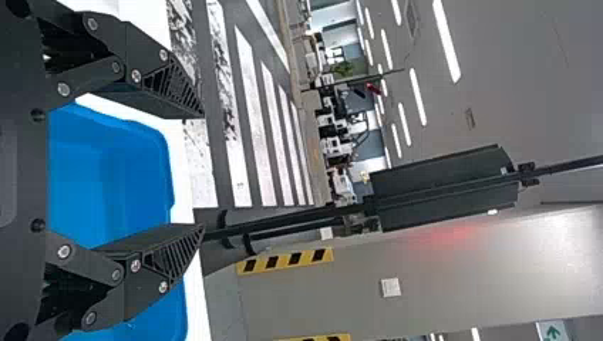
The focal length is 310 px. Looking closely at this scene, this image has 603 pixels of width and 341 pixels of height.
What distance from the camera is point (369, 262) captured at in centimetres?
230.3

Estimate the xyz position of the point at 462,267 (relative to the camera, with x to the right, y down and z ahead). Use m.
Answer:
(1.109, 0.701, 2.174)

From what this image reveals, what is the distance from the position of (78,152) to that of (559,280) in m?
2.697

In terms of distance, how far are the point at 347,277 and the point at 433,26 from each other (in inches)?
179.23

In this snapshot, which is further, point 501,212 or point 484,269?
point 501,212

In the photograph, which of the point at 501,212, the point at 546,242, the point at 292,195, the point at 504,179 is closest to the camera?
the point at 504,179

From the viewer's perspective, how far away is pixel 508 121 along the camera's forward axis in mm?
3231

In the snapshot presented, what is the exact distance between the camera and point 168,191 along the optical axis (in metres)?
0.492

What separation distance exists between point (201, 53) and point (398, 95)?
5875mm

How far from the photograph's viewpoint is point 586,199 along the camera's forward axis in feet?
7.493

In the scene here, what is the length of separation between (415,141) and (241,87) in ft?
16.944

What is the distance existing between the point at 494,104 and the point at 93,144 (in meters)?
3.943

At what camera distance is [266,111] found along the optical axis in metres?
4.412

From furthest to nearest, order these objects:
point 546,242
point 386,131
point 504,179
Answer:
point 386,131
point 546,242
point 504,179

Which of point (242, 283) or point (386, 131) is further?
point (386, 131)

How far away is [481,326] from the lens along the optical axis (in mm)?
2128

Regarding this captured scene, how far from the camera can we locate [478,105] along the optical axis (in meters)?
3.908

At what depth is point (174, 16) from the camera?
91.23 inches

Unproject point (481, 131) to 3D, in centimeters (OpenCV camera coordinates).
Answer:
(225.3, -48.5, 395.3)

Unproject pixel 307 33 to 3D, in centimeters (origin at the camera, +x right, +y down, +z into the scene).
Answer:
(3.9, -340.1, 770.7)

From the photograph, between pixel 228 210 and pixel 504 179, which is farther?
pixel 228 210

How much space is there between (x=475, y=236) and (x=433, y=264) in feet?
1.179

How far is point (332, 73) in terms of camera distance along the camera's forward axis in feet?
27.148
